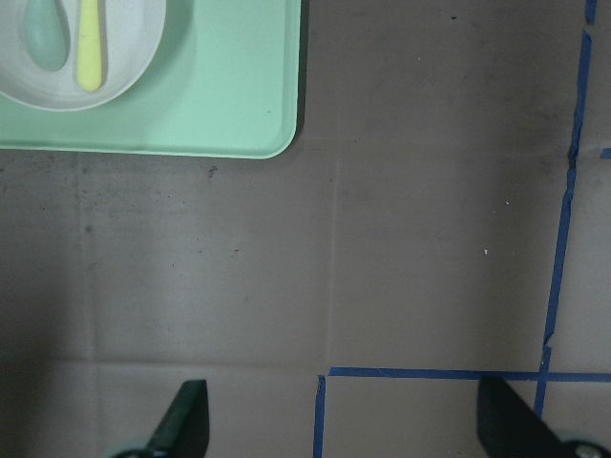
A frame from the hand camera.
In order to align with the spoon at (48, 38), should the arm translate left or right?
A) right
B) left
B

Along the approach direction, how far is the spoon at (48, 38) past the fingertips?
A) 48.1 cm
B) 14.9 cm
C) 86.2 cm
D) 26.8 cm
D

